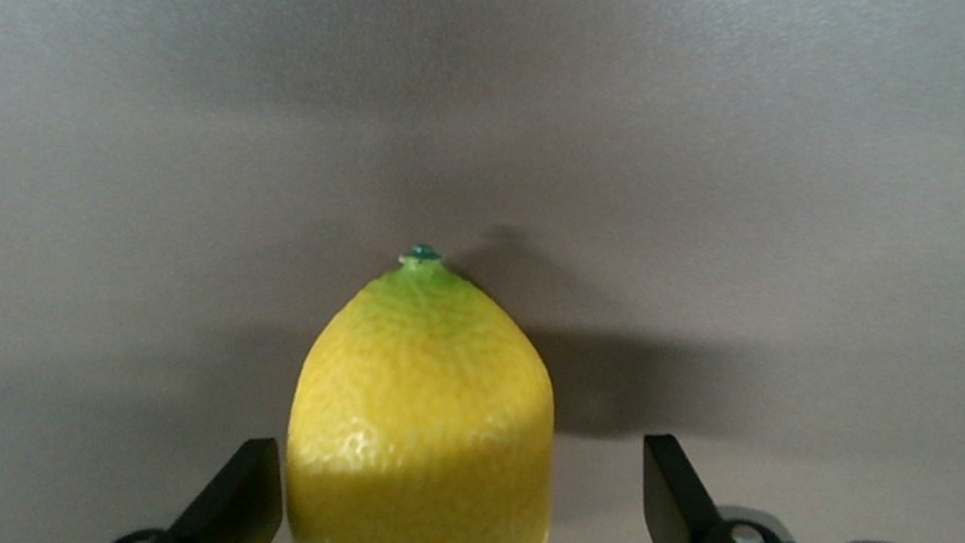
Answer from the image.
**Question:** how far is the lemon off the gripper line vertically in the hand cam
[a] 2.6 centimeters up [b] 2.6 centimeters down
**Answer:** a

